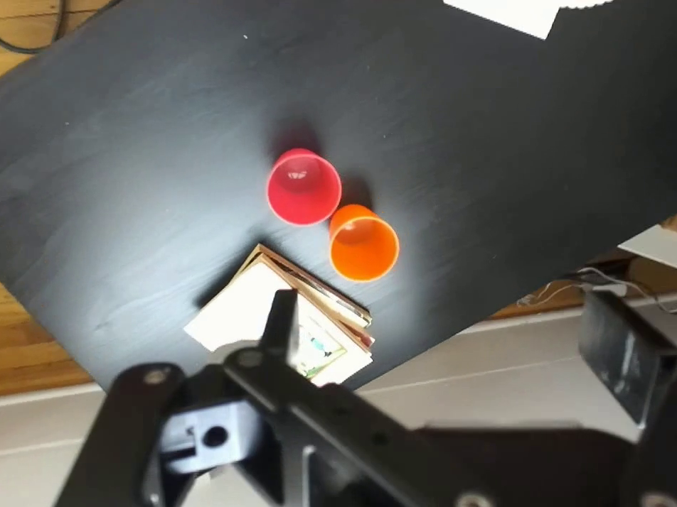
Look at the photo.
range to the orange cup near (365,246): 635 mm
camera depth of point (631,228): 700 mm
distance from camera to point (410,162): 630 mm
the orange cup near (365,246) → the red cup near (304,187) length: 103 mm
